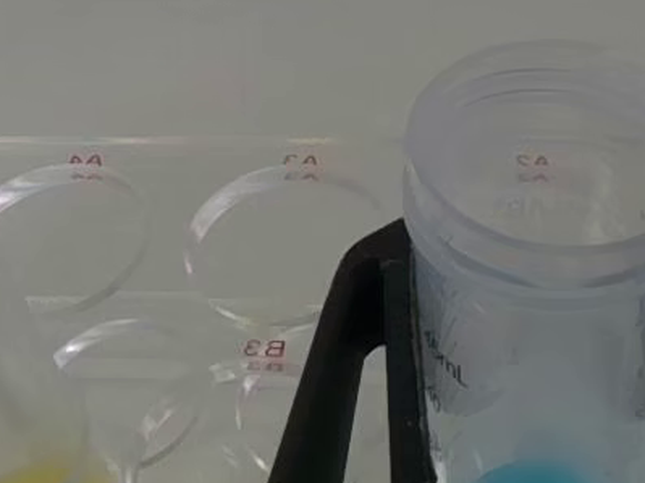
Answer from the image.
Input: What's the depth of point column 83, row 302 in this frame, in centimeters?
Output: 25.6cm
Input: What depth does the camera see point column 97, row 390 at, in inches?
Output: 9.6in
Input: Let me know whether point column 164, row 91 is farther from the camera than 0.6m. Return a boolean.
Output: False
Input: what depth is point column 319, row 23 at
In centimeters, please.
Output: 31.7cm
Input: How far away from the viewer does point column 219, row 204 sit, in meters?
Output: 0.273m
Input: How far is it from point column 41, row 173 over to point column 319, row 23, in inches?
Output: 3.6in
